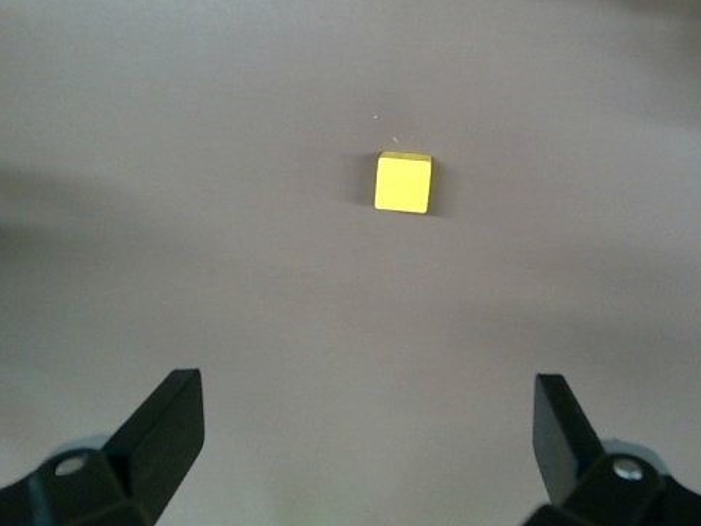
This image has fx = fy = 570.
Input: How much do the fingers need to go left or right to get in line with the block near (403, 184)? Answer in a sentence.
Output: My estimate is 0.007 metres right.
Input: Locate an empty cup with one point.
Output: I don't see an empty cup.
